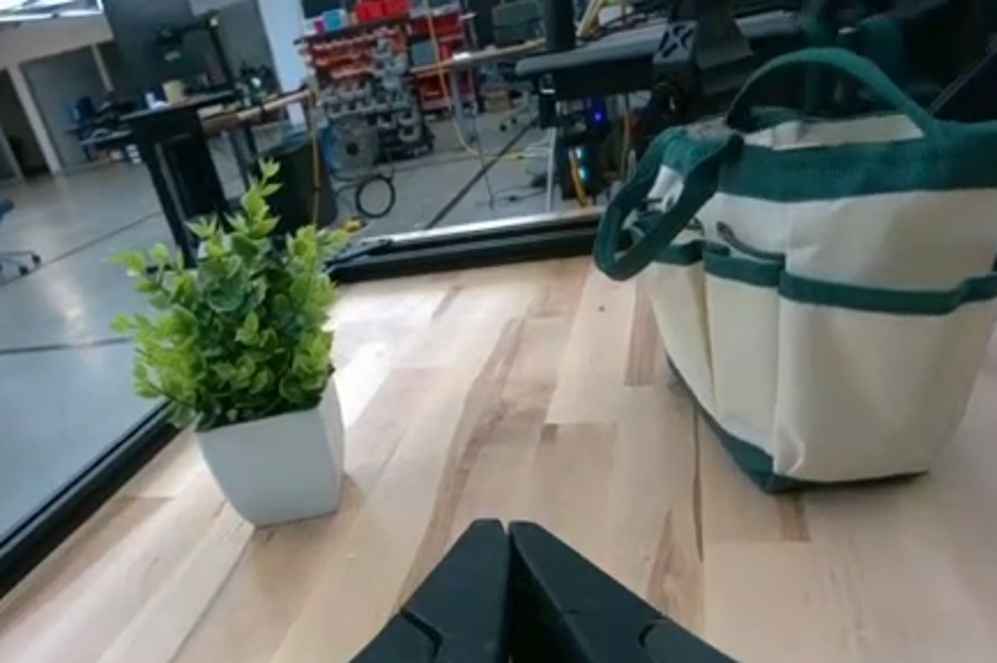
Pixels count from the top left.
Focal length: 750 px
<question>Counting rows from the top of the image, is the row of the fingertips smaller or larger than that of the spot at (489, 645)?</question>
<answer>The row number is smaller for the fingertips.</answer>
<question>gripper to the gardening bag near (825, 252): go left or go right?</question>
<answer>Should be right.</answer>
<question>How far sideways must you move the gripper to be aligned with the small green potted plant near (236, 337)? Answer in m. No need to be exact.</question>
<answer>0.11 metres left, approximately.</answer>
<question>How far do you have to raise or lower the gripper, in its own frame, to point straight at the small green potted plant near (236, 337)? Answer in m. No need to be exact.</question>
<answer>You'd move 0.03 metres down.</answer>
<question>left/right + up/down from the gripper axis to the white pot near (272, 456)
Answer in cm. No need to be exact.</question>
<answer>You'd move 9 centimetres left and 9 centimetres down.</answer>
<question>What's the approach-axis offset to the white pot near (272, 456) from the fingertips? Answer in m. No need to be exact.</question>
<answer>0.25 metres forward.</answer>
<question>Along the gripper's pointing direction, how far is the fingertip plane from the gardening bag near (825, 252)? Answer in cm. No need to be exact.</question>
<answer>18 centimetres ahead.</answer>
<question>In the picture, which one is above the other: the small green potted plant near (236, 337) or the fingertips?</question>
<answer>In the picture, the small green potted plant near (236, 337) is above the fingertips.</answer>
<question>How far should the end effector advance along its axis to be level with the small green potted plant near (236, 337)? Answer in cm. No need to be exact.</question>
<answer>24 centimetres along the approach axis.</answer>
